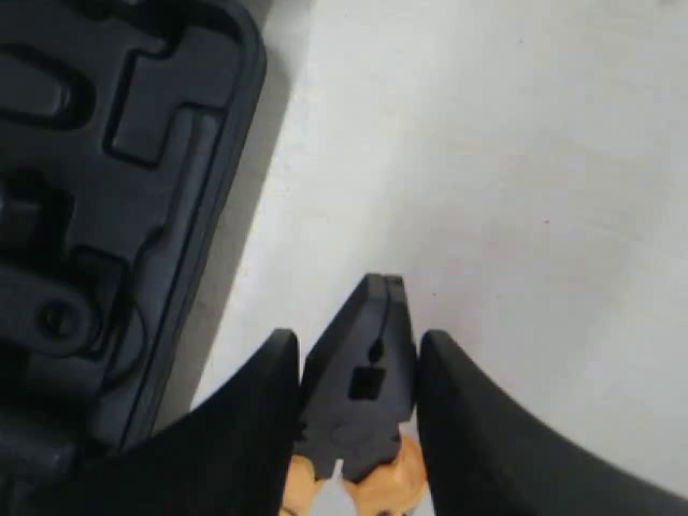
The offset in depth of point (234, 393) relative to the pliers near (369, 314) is -0.8 in.
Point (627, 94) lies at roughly 6.8 in from the camera.
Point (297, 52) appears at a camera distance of 7.0 in.
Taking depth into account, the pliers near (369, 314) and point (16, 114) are 5.3 in apart.
